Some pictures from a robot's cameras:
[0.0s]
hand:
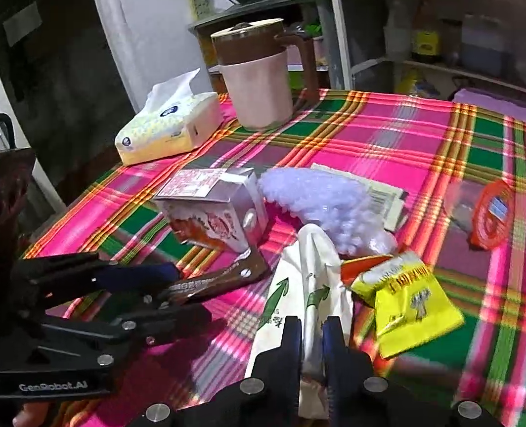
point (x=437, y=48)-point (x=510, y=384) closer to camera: Point (x=510, y=384)
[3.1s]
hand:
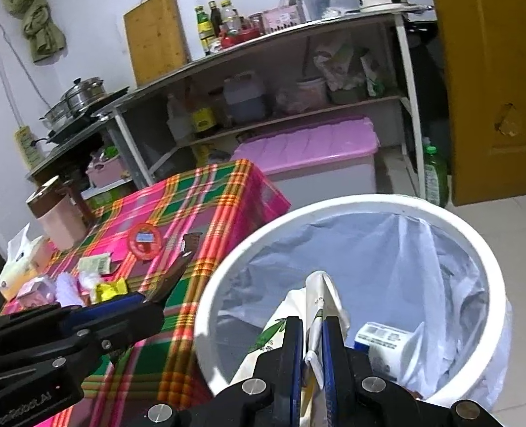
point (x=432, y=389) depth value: 22.9 centimeters
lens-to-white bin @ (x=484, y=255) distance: 18.3 centimeters
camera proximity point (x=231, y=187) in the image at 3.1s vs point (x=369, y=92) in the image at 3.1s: Point (x=231, y=187) in the image at 3.1s
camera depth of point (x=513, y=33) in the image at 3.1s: 58.7 centimeters
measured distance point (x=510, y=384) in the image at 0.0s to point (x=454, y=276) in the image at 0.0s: 7.7 centimeters
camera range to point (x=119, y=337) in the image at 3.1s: 13.2 centimeters
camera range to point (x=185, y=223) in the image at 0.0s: 22.8 centimeters
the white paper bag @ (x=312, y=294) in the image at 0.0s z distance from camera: 13.7 centimeters
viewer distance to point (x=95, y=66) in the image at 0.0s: 170.5 centimeters
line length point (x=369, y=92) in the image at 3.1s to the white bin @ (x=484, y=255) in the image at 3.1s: 104.0 centimeters
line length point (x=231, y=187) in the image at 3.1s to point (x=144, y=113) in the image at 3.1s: 97.5 centimeters
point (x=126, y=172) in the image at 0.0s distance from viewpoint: 41.1 centimeters
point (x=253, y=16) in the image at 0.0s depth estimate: 111.4 centimeters
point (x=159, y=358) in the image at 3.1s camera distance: 22.7 centimeters
